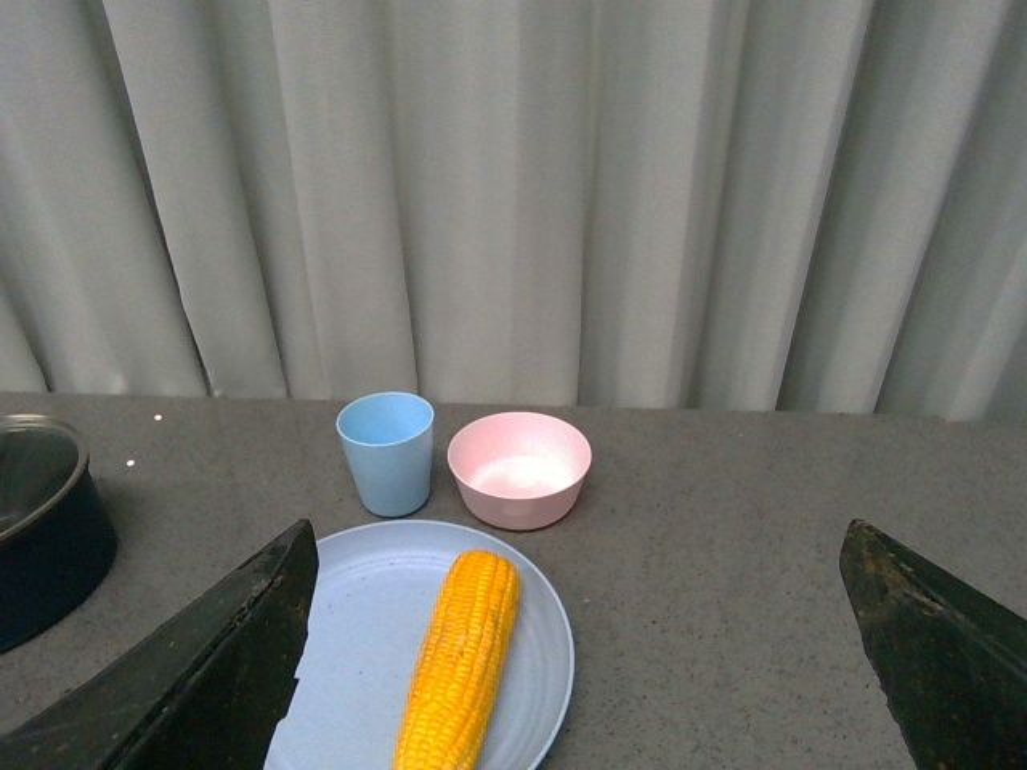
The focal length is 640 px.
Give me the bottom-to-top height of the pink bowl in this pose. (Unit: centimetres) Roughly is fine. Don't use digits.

four centimetres

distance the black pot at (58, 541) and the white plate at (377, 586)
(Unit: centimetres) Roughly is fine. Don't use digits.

twenty-two centimetres

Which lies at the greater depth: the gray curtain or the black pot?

the gray curtain

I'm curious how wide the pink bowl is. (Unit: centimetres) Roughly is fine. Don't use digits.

eleven centimetres

